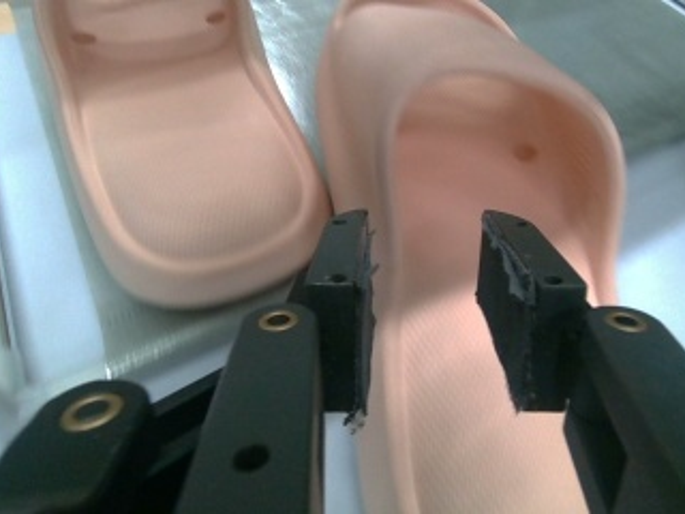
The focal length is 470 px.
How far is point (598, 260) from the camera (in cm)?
19.7
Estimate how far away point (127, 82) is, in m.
0.202
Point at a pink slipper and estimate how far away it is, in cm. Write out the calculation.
Position in the image: (198, 187)
Opposite edges: (71, 166), (287, 112)
Size in the image = √((287 − 71)² + (166 − 112)²) = 223 px
Real size ≈ 8.3 cm
Depth = focal length × real size ÷ size in the image = 470 × 8.3 ÷ 223 = 17.5 cm
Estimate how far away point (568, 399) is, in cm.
8.4
